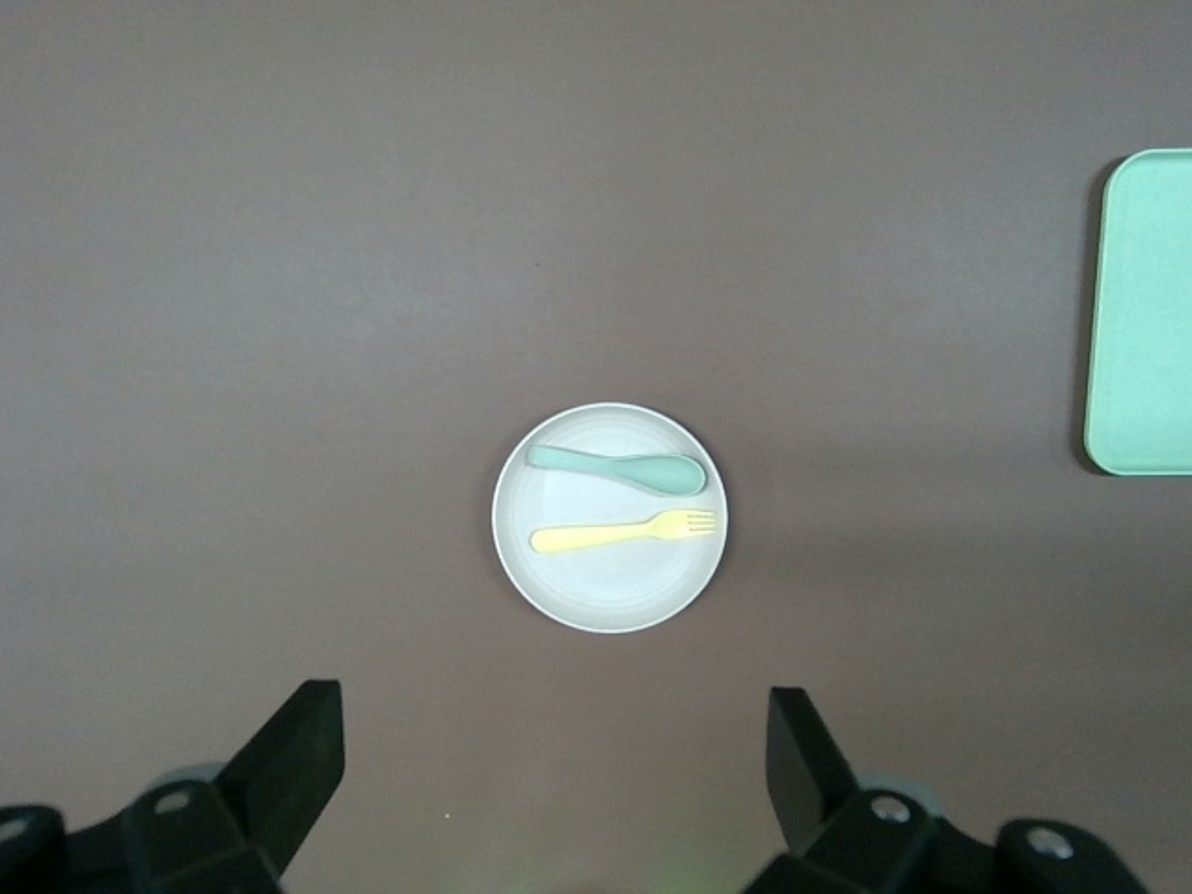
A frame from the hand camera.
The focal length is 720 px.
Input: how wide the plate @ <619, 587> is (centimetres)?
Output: 20.2 centimetres
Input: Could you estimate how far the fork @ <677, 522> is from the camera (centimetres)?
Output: 62.3 centimetres
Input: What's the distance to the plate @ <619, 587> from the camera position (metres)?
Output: 0.635 metres
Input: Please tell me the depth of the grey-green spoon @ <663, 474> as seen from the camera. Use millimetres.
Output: 614 millimetres
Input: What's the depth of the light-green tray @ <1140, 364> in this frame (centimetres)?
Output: 59.8 centimetres
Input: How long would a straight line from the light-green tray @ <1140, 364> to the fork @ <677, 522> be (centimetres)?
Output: 40.9 centimetres
